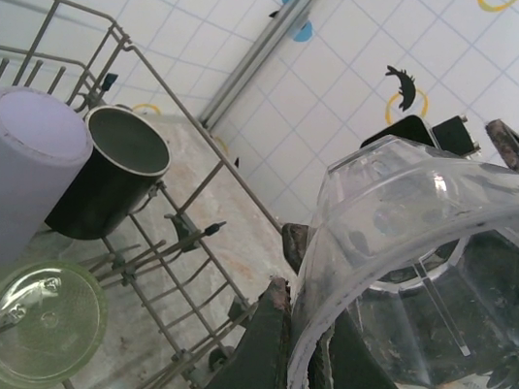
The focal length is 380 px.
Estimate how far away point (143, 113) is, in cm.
66.9
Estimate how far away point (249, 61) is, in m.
0.765
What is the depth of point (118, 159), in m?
0.298
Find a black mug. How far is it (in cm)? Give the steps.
Position in the image: (131, 156)
Edges: (90, 238), (137, 115)
Size in the image = sqrt((137 - 90)^2 + (238 - 115)^2) = 132 px
Real size ≈ 11.8 cm
Distance from the camera = focal length * real size / size in the image = 380 * 11.8 / 132 = 34.0 cm
